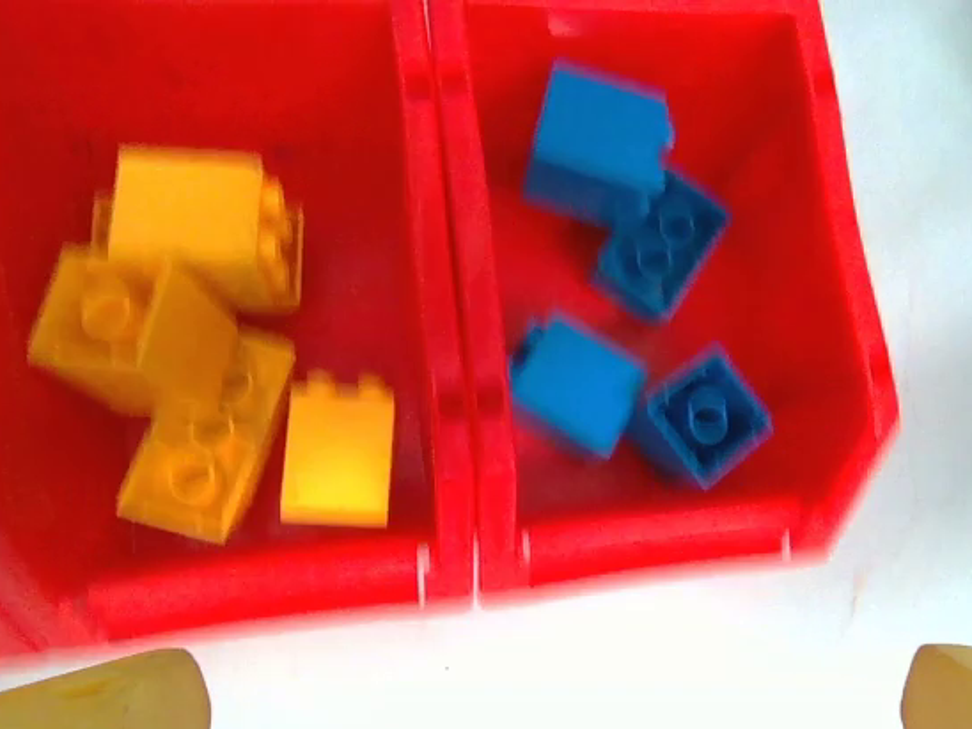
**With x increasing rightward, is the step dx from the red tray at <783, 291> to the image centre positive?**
no

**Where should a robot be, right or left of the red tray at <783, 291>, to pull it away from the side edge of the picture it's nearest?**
left

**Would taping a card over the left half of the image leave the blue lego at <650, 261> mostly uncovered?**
yes

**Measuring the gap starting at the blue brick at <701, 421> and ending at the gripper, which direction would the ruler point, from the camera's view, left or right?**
left

